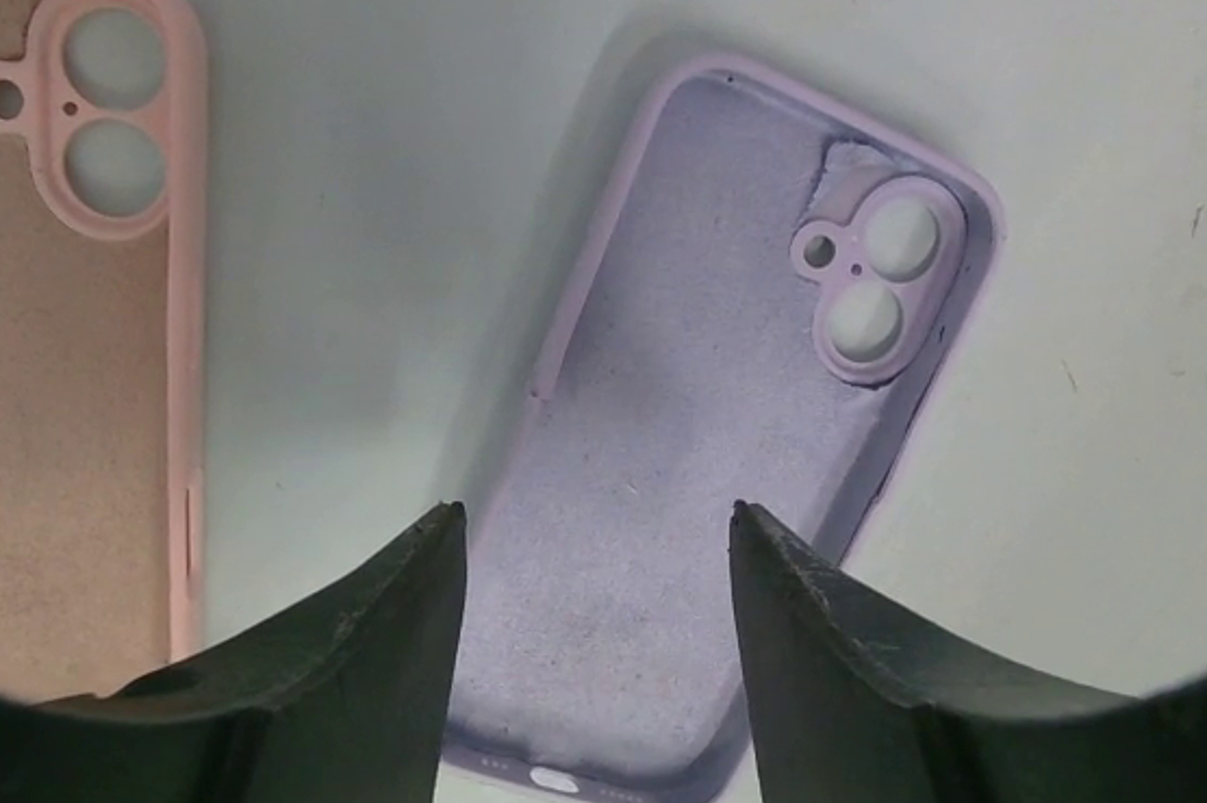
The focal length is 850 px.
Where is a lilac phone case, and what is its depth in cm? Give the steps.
Pixel: (689, 396)
Edges: (536, 784), (851, 110)
Size in the image = sqrt((851 - 536)^2 + (784 - 110)^2) = 744 px
Actual size: about 15.9 cm
Depth = focal length * actual size / size in the image = 850 * 15.9 / 744 = 18.2 cm
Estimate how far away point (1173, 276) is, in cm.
18.2
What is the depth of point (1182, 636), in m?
0.21
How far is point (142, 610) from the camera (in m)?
0.17
